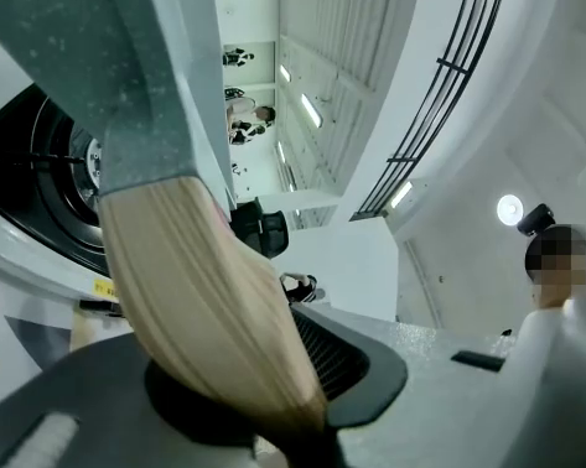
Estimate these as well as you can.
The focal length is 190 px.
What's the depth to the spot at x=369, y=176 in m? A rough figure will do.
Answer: 2.5 metres
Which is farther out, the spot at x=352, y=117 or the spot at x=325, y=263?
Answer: The spot at x=325, y=263
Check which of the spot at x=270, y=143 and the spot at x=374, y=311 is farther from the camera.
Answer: The spot at x=270, y=143
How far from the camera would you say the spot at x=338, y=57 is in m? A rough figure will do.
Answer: 2.2 metres
